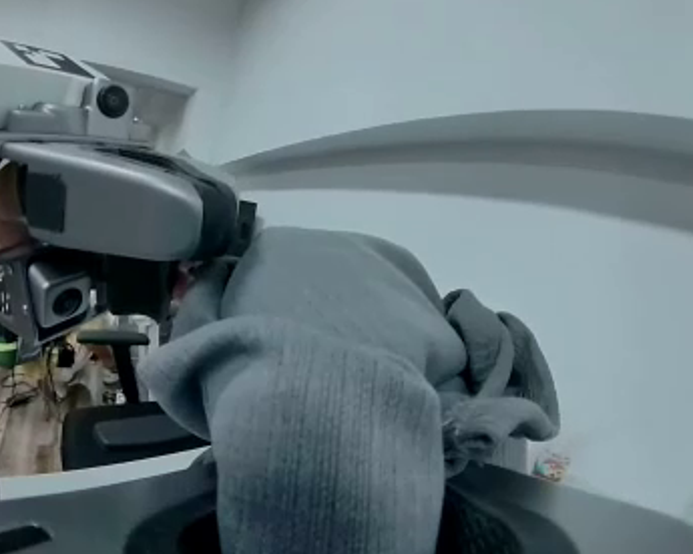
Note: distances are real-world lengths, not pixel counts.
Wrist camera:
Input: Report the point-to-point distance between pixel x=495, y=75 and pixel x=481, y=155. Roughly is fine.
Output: approximately 0.2 m
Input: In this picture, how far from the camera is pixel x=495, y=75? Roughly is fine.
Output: approximately 0.6 m
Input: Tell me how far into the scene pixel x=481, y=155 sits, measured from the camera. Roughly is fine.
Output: approximately 0.8 m
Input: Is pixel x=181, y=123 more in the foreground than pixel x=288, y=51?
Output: no
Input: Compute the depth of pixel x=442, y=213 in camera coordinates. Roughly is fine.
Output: approximately 0.8 m
